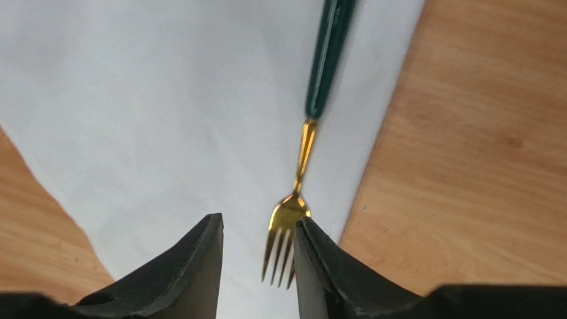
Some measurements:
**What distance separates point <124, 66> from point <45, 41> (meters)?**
0.053 m

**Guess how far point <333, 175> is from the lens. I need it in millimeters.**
237 mm

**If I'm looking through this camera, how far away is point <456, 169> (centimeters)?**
22.5 cm

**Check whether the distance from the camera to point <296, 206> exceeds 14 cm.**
Yes

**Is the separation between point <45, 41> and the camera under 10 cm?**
No

